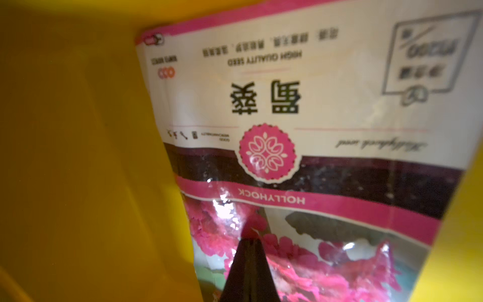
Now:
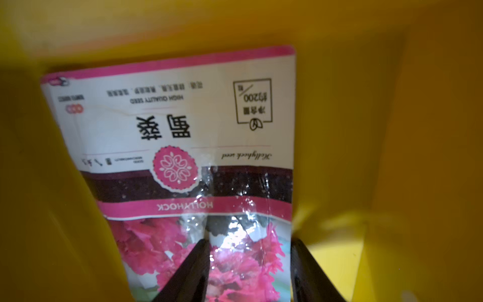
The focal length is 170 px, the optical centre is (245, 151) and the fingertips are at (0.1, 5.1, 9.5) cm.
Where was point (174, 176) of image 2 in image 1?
[263, 163]
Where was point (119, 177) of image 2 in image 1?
[203, 154]
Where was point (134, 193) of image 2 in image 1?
[216, 172]
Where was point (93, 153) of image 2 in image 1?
[179, 125]
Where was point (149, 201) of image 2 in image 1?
[229, 184]
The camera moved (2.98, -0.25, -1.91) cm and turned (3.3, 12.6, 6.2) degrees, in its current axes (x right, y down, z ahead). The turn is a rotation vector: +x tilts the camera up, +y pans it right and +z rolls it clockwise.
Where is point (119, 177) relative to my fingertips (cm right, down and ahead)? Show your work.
Same point in image 1: (203, 154)
Lens distortion: small
Without the rotation = (203, 154) rotated by (-3.3, -12.6, -6.2) degrees = (161, 172)
Parallax in x = 161 - 119 = 42 px
Pixels from centre = 161 - 245 = -84 px
Depth = (focal length · move right - pixels from centre · move ahead) / parallax = (170 · 2.98 - (-84) · (-1.91)) / 42 = (506.6 - 160.44) / 42 = 346.16 / 42 = 8.2 cm
Right of the camera = (x - centre x) · depth / focal length = (119 - 245) · 8.2 / 170 = -6.1 cm
Down from the camera = (y - centre y) · depth / focal length = (177 - 151) · 8.2 / 170 = 1.3 cm
From the fingertips = (right, down, depth) - fingertips = (-6.1, 1.3, 8.2) - (0.1, 5.1, 9.5) = (-6.2, -3.8, -1.3) cm
Would closing now pinch that exact spot? no
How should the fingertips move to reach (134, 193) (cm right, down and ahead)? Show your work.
Same point in image 1: (216, 172)
Lens distortion: small
Without the rotation = (216, 172) rotated by (-3.3, -12.6, -6.2) degrees = (178, 189)
Parallax in x = 178 - 134 = 44 px
Pixels from centre = 178 - 245 = -67 px
Depth = (focal length · move right - pixels from centre · move ahead) / parallax = (170 · 2.98 - (-67) · (-1.91)) / 44 = (506.6 - 127.97) / 44 = 378.63 / 44 = 8.6 cm
Right of the camera = (x - centre x) · depth / focal length = (134 - 245) · 8.6 / 170 = -5.6 cm
Down from the camera = (y - centre y) · depth / focal length = (193 - 151) · 8.6 / 170 = 2.1 cm
From the fingertips = (right, down, depth) - fingertips = (-5.6, 2.1, 8.6) - (0.1, 5.1, 9.5) = (-5.7, -3.0, -0.9) cm
Would closing now pinch that exact spot? no
